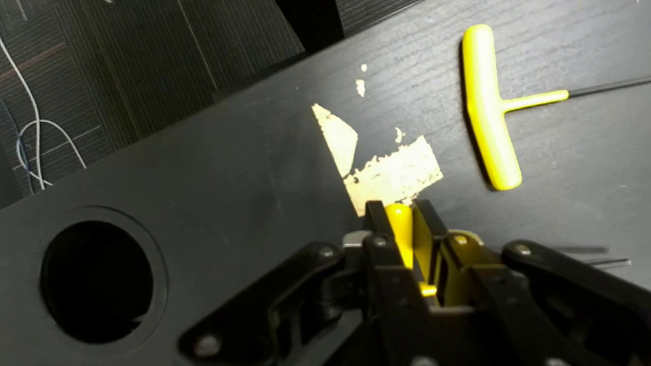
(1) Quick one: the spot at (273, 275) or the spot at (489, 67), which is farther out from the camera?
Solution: the spot at (489, 67)
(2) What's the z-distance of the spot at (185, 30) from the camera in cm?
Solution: roughly 96.8 cm
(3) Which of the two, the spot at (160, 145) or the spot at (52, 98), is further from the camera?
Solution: the spot at (52, 98)
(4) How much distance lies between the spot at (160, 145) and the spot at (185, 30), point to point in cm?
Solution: roughly 88.8 cm
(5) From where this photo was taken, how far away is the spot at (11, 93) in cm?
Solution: roughly 103.4 cm
